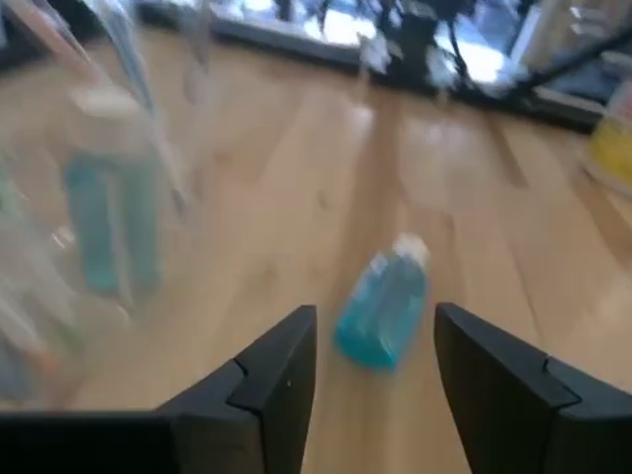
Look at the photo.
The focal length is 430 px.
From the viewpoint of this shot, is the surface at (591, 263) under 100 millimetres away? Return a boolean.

false

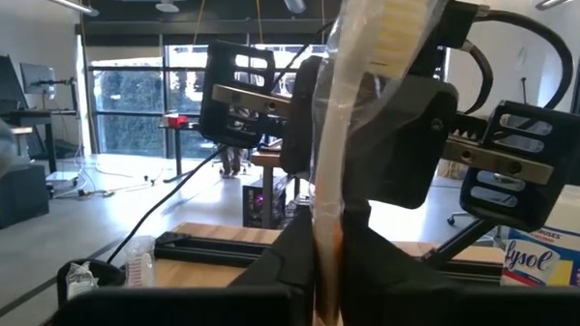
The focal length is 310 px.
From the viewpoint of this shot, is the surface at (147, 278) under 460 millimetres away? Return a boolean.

true

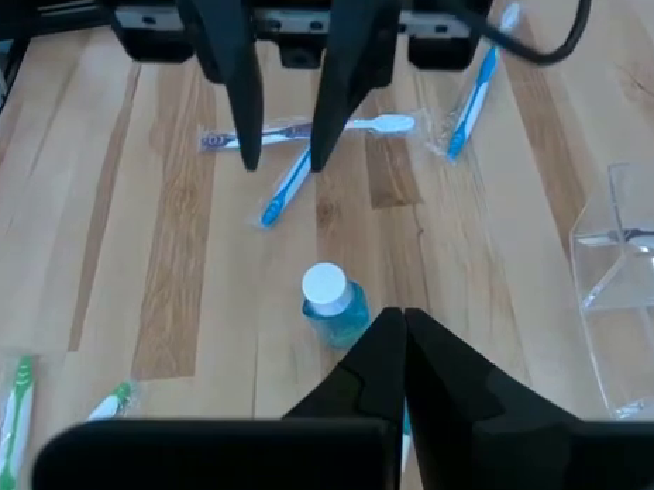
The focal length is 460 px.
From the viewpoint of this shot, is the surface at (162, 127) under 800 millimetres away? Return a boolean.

true

